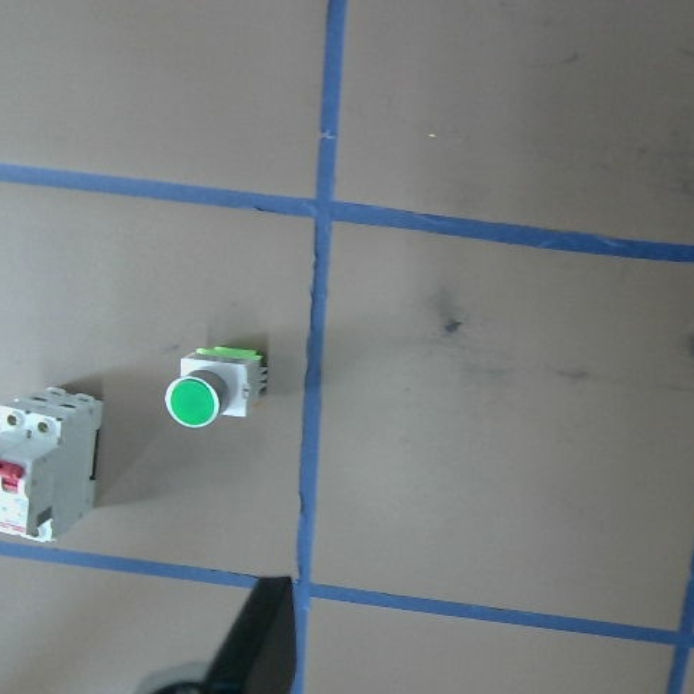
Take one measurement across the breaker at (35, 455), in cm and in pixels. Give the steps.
Actual span ≈ 8.6 cm
Edges: (28, 538), (42, 392)
Span in pixels = √((42 − 28)² + (538 − 392)²) = 147 px
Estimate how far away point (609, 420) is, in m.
0.393
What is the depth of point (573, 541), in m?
0.410
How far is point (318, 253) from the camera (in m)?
0.384
